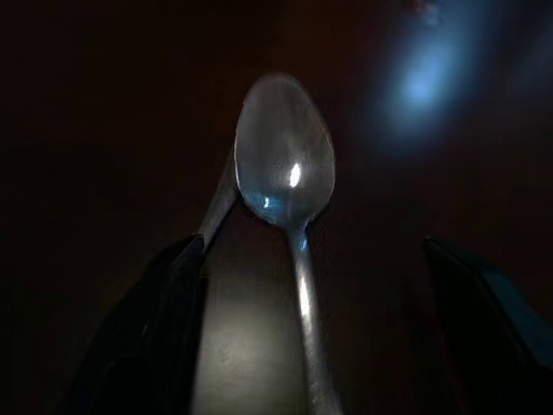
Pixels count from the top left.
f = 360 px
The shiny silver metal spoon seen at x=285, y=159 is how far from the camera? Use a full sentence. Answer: The estimated depth of the shiny silver metal spoon seen at x=285, y=159 from the camera is 13.0 cm.
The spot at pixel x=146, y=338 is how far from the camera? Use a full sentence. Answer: The estimated depth of the spot at pixel x=146, y=338 from the camera is 6.7 cm.
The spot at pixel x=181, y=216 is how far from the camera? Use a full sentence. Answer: The estimated depth of the spot at pixel x=181, y=216 from the camera is 13.9 cm.
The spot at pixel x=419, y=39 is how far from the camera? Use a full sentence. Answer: The estimated depth of the spot at pixel x=419, y=39 from the camera is 23.3 cm.
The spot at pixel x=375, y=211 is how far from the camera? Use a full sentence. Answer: The estimated depth of the spot at pixel x=375, y=211 from the camera is 14.7 cm.
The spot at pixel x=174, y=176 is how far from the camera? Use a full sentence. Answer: The estimated depth of the spot at pixel x=174, y=176 from the camera is 15.0 cm.
